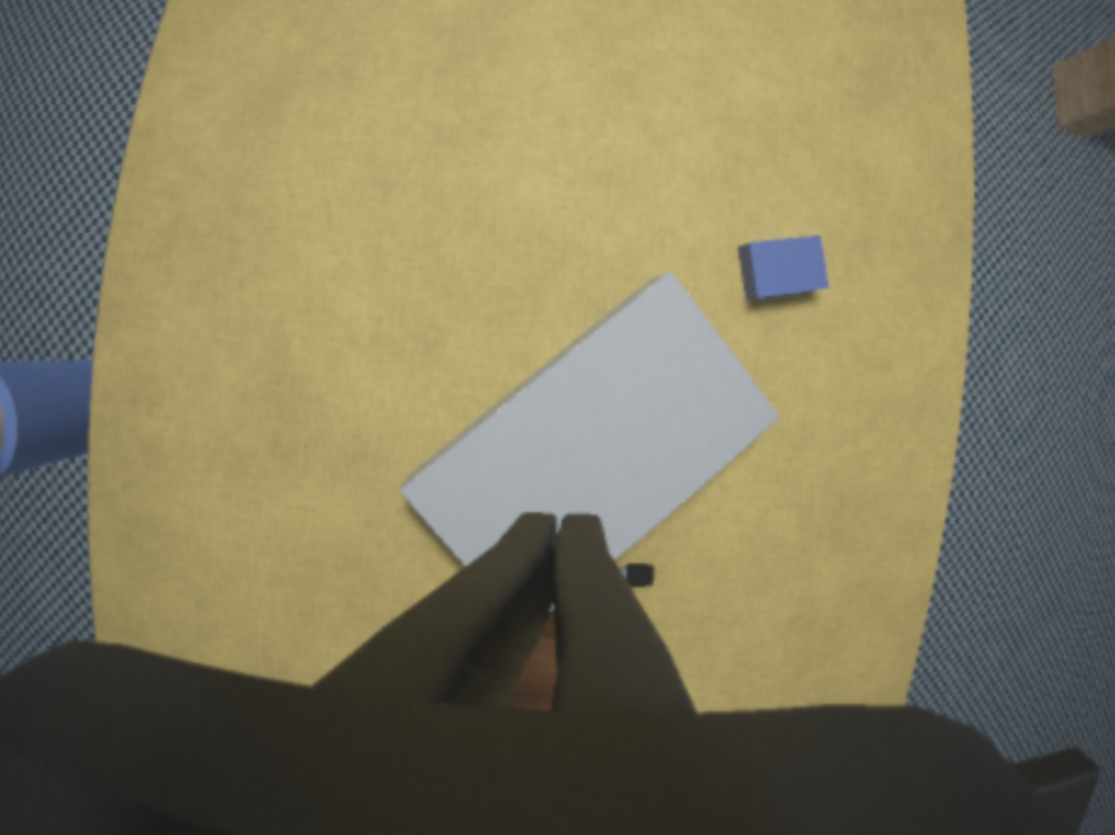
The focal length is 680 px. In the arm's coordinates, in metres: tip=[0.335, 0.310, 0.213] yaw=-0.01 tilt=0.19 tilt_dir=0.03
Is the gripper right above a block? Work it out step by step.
Block: pixel (783, 265)
Spot straight below the gripper: (511, 430)
Error right in the picture ≈ 0.185 m
Error up in the picture ≈ 0.108 m
Picture right, in the arm's axes = (cos(yaw), sin(yaw)) = (cos(-0.01), sin(-0.01)) = (1.000, -0.010)
Picture up, in the arm's axes = (-sin(yaw), cos(yaw)) = (0.010, 1.000)
Move = error right · picture right + error up · picture up = 0.185 · (1.000, -0.010) + 0.108 · (0.010, 1.000) = (0.186, 0.106) m
Target = tip + move = (0.335, 0.310) + (0.186, 0.106) = (0.521, 0.416) m
Length of the move = √(0.186² + 0.106²) = 0.214 m
Lined up (within 0.02 m)? 0.214 ≥ 0.02, so no
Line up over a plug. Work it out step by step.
Plug: pixel (637, 574)
Spot straight below the gripper: (511, 430)
Error right in the picture ≈ 0.087 m
Error up in the picture ≈ -0.106 m
Picture right, in the arm's axes = (cos(yaw), sin(yaw)) = (cos(-0.01), sin(-0.01)) = (1.000, -0.010)
Picture up, in the arm's axes = (-sin(yaw), cos(yaw)) = (0.010, 1.000)
Move = error right · picture right + error up · picture up = 0.087 · (1.000, -0.010) + (-0.106) · (0.010, 1.000) = (0.086, -0.107) m
Target = tip + move = (0.335, 0.310) + (0.086, -0.107) = (0.421, 0.203) m
Length of the move = √(0.086² + (-0.107)²) = 0.137 m
Already lined up (within 0.02 m)? 0.137 ≥ 0.02, so no
